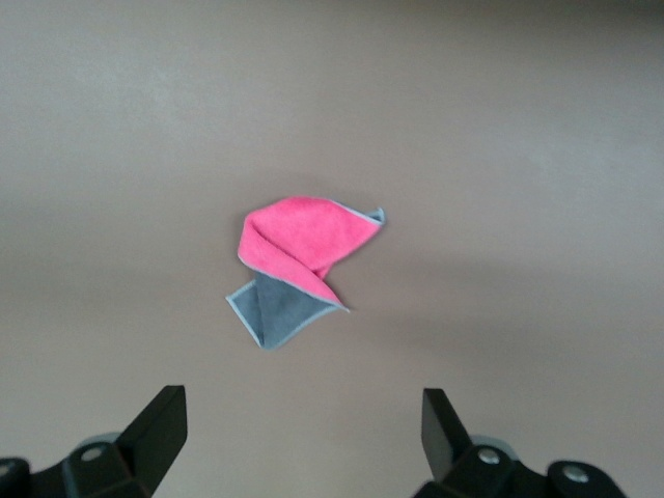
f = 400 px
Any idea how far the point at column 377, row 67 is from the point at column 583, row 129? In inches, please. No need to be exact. about 11 in
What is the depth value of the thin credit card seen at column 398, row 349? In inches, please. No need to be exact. I don't see the thin credit card anywhere in the frame.
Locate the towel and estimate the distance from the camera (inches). column 299, row 265, 20 in
